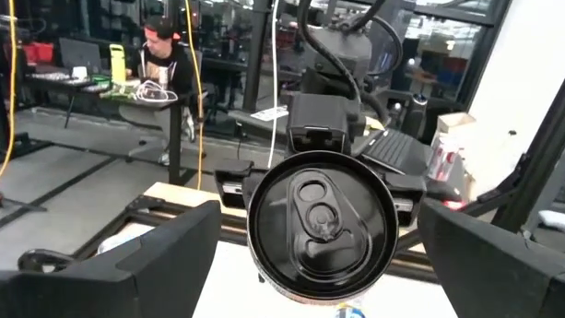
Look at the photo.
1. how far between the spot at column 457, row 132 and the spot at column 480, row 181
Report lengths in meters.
approximately 0.477 meters
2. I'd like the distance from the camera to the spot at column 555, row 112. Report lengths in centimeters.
approximately 45.1 centimeters
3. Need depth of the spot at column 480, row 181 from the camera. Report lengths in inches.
approximately 101.8 inches
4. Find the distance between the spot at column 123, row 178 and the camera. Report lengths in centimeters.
approximately 238.1 centimeters
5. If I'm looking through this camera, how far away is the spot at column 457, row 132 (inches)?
approximately 103.7 inches
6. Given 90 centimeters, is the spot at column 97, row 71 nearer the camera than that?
no
